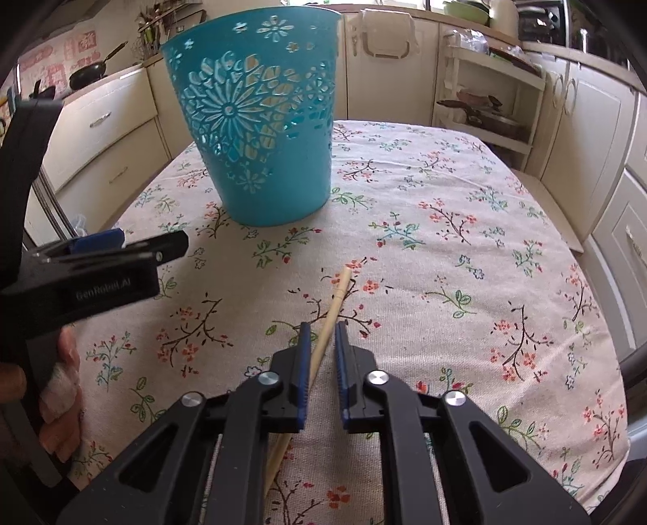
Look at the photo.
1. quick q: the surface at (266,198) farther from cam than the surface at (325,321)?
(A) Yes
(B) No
(A)
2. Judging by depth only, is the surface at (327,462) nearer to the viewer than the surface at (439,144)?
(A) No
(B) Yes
(B)
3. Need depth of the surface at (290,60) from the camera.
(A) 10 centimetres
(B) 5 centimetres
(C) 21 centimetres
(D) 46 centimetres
(A)
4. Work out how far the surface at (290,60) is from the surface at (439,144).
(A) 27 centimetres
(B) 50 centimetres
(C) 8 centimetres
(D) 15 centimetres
(A)
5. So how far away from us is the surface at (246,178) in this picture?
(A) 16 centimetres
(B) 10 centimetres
(A)
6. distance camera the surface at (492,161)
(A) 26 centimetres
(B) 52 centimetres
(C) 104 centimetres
(A)
